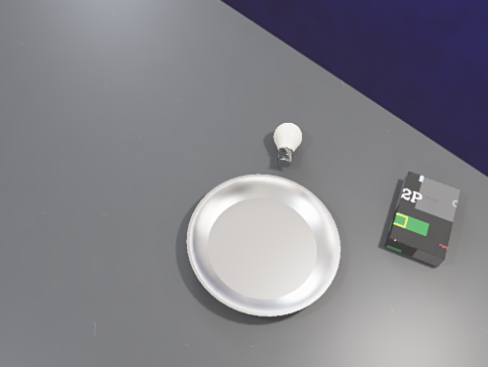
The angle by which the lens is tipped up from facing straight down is 30°.
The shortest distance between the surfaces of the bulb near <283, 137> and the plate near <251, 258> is 1.9 centimetres.
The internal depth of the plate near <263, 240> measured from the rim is 1.4 centimetres.
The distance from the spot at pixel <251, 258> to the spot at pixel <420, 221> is 18.4 centimetres.
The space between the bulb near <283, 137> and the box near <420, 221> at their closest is 12.4 centimetres.
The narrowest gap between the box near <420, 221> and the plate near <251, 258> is 5.2 centimetres.
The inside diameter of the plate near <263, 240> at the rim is 15.4 centimetres.
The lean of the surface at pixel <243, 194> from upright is 63°.
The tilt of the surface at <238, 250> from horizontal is 0°.
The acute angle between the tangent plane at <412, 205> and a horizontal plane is 0°.
